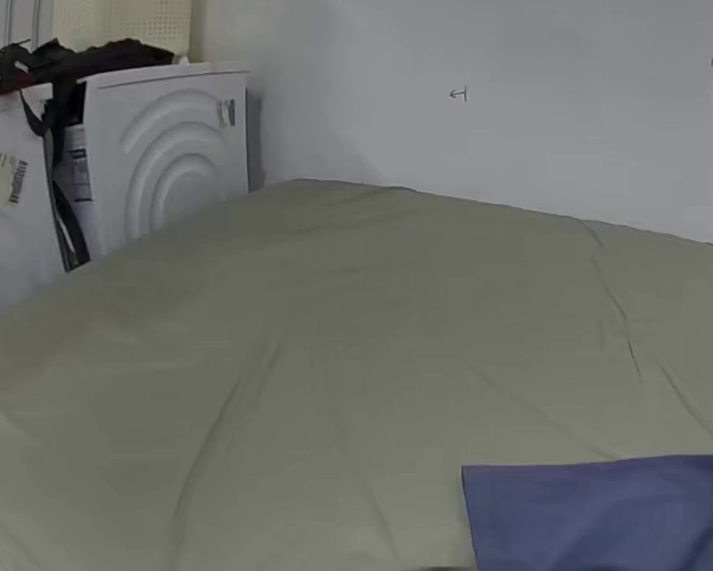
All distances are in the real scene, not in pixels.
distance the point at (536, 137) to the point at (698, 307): 69.9 cm
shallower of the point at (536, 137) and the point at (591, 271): the point at (591, 271)
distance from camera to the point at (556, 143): 111.8 cm
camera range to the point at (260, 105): 147.3 cm
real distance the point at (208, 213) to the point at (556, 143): 84.9 cm
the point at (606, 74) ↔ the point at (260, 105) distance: 101.6 cm
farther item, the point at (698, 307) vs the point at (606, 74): the point at (606, 74)
